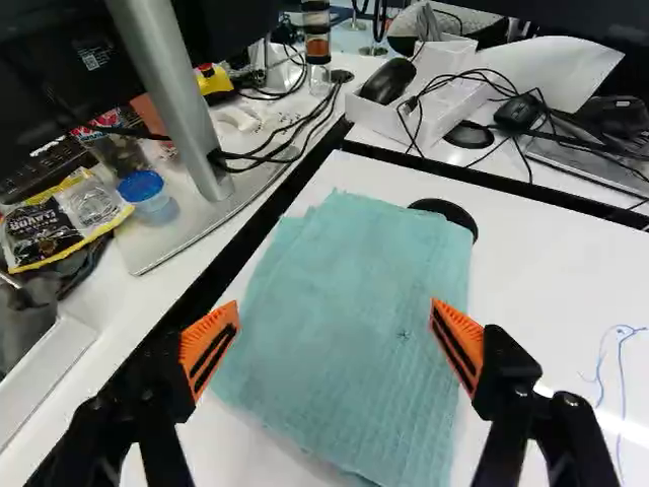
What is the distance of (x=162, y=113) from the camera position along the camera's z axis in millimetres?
271

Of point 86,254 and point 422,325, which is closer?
point 422,325

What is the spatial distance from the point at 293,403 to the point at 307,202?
0.23 m

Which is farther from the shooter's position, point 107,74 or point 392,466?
point 107,74

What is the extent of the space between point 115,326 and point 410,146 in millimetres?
439

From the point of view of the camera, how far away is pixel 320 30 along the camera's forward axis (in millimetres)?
501

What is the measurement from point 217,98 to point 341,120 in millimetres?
309

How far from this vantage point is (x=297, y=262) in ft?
0.79

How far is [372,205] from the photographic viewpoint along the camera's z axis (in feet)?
0.95

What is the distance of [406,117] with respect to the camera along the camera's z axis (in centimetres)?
35.5

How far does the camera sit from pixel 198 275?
313 mm

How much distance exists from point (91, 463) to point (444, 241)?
28.1 cm

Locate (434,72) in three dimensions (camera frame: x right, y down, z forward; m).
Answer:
(0.176, -0.314, 0.416)

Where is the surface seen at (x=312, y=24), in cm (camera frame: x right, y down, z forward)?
(-4.2, -47.2, 49.3)

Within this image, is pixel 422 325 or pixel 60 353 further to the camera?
pixel 60 353

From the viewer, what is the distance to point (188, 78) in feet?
0.83

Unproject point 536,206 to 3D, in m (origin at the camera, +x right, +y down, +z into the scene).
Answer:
(0.268, -0.061, 0.314)

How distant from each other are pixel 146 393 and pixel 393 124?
41.5 cm

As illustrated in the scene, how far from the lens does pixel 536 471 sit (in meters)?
0.16

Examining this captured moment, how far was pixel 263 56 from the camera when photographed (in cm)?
59.4

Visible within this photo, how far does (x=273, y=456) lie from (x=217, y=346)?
94 millimetres

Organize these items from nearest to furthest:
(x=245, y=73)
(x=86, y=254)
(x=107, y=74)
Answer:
(x=107, y=74), (x=86, y=254), (x=245, y=73)

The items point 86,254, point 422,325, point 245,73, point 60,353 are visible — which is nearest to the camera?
point 422,325
